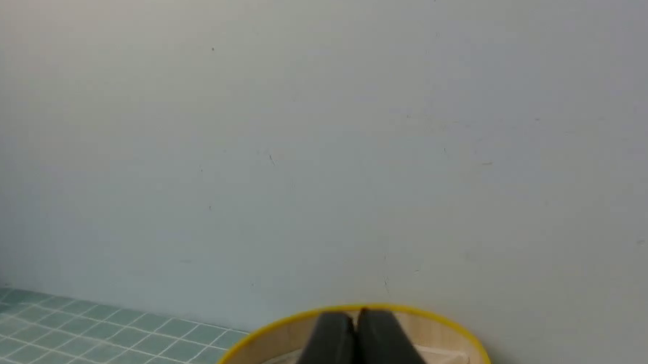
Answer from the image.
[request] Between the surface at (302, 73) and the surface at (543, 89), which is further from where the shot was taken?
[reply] The surface at (302, 73)
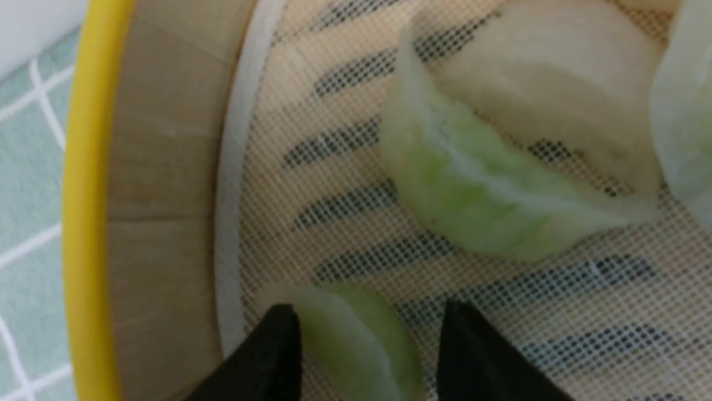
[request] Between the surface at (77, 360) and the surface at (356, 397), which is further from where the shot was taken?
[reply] The surface at (356, 397)
